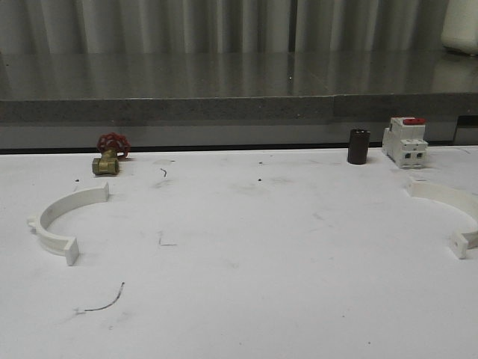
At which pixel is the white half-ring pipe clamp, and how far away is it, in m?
(52, 241), 0.387 m
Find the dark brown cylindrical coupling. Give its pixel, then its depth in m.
(358, 139), 0.576 m
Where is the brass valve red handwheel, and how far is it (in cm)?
(113, 146), 60.0 cm
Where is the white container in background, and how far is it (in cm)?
(459, 33), 101.7 cm
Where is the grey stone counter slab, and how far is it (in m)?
(36, 87), 1.284 m
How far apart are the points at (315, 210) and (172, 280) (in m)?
0.20
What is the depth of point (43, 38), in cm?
127.0
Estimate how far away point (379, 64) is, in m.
1.32
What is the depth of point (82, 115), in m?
0.63
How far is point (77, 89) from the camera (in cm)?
127.7
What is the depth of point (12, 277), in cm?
35.9
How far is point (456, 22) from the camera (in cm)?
102.7
